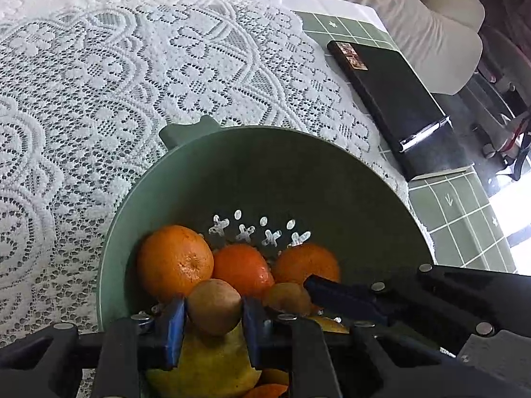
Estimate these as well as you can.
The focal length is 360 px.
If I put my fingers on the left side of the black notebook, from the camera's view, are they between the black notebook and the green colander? yes
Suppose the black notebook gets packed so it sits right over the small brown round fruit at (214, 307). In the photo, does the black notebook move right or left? left
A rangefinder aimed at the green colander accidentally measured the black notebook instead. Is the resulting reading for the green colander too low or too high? too high
